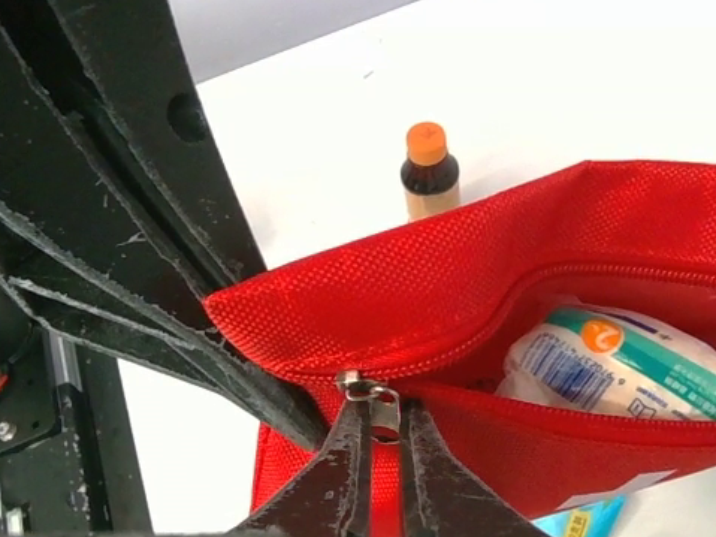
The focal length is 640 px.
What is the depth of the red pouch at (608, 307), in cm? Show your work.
Physical span: about 7.6 cm
Endpoints: (563, 171), (665, 475)
Span in the image = sqrt((665 - 563)^2 + (475 - 171)^2) = 321 px
Distance = focal length * physical span / span in the image = 640 * 7.6 / 321 = 15.2 cm
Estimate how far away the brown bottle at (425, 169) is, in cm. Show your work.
Physical span: about 4.2 cm
Endpoints: (401, 175), (457, 162)
Span in the image = sqrt((457 - 401)^2 + (175 - 162)^2) = 57 px
Distance = focal length * physical span / span in the image = 640 * 4.2 / 57 = 47.2 cm
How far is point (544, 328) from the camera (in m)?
0.162
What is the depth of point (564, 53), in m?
0.622
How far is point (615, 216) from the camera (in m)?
0.149
